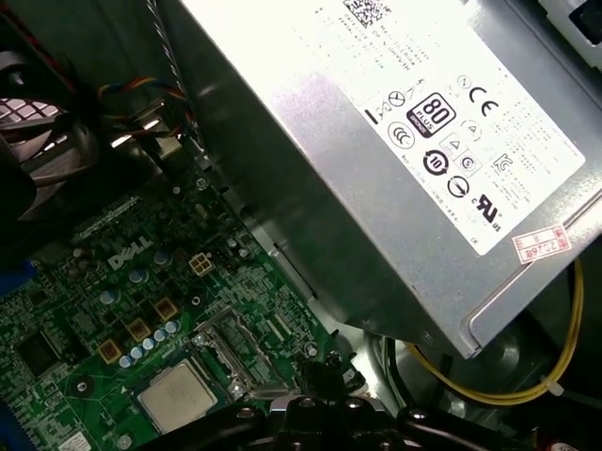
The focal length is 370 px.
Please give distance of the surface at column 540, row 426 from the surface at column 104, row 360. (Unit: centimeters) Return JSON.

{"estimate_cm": 23.8}

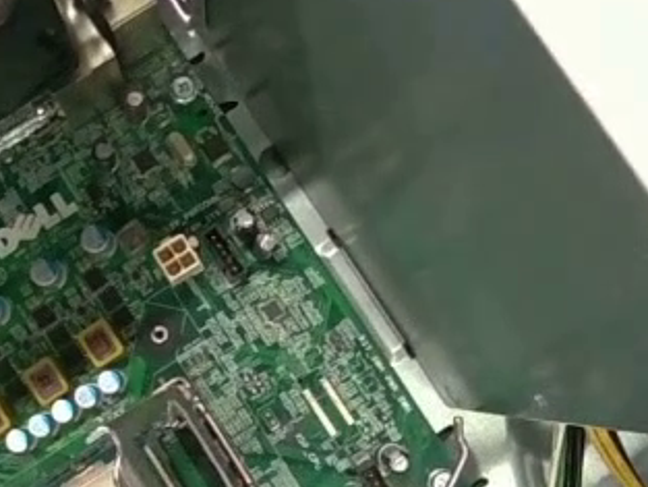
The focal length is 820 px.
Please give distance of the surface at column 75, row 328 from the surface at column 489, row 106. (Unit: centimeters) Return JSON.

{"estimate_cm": 14.6}

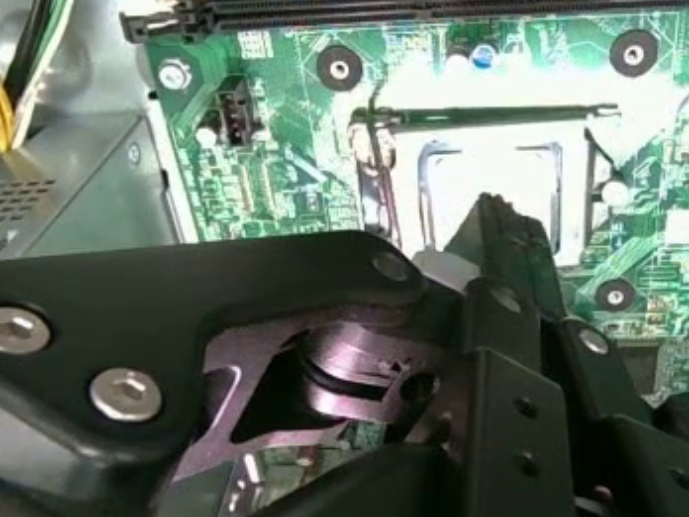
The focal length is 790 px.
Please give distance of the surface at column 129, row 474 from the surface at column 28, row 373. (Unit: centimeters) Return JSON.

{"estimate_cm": 1.3}

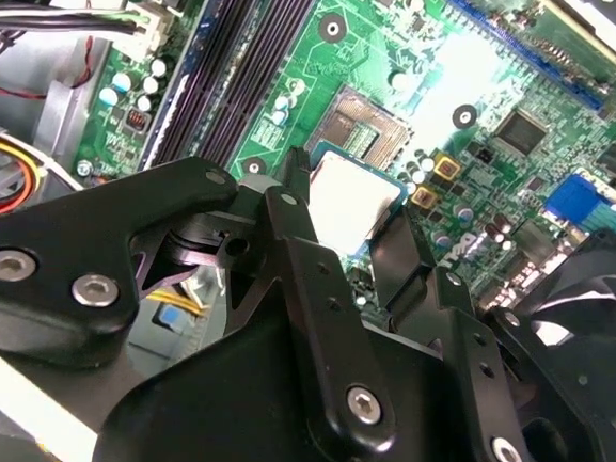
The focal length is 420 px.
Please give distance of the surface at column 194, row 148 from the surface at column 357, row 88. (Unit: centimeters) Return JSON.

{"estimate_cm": 8.3}

